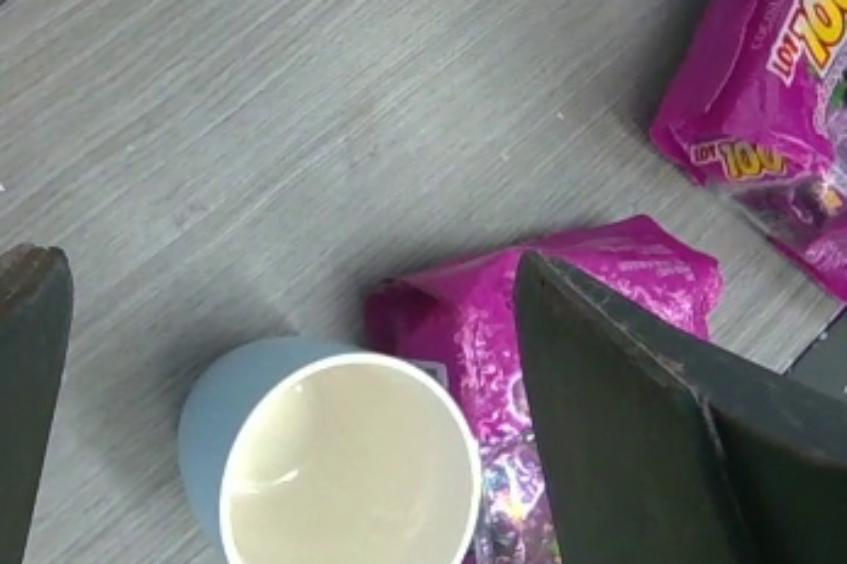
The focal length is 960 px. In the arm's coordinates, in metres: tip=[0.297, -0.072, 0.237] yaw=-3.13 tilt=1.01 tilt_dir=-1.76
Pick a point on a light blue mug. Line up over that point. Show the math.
Light blue mug: at (325, 455)
Going straight down, the gripper lands at: (109, 252)
Offset right in the picture ~ 0.083 m
Offset up in the picture ~ -0.078 m
Picture right, in the arm's axes = (cos(yaw), sin(yaw)) = (cos(-3.13), sin(-3.13)) = (-1.000, -0.012)
Picture up, in the arm's axes = (-sin(yaw), cos(yaw)) = (0.012, -1.000)
Move = offset right * picture right + offset up * picture up = 0.083 * (-1.000, -0.012) + (-0.078) * (0.012, -1.000) = (-0.084, 0.077) m
Target = tip + move = (0.297, -0.072) + (-0.084, 0.077) = (0.213, 0.005) m
Length of the move = sqrt((-0.084)**2 + 0.077**2) = 0.114 m
Lined up before moving (within 0.02 m)? 0.114 >= 0.02, so no
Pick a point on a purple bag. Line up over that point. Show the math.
Purple bag: at (831, 101)
Going straight down, the gripper lands at: (109, 252)
Offset right in the picture ~ 0.295 m
Offset up in the picture ~ 0.065 m
Picture right, in the arm's axes = (cos(yaw), sin(yaw)) = (cos(-3.13), sin(-3.13)) = (-1.000, -0.012)
Picture up, in the arm's axes = (-sin(yaw), cos(yaw)) = (0.012, -1.000)
Move = offset right * picture right + offset up * picture up = 0.295 * (-1.000, -0.012) + 0.065 * (0.012, -1.000) = (-0.294, -0.069) m
Target = tip + move = (0.297, -0.072) + (-0.294, -0.069) = (0.003, -0.141) m
Length of the move = sqrt((-0.294)**2 + (-0.069)**2) = 0.302 m
Lined up before moving (within 0.02 m)? 0.302 >= 0.02, so no
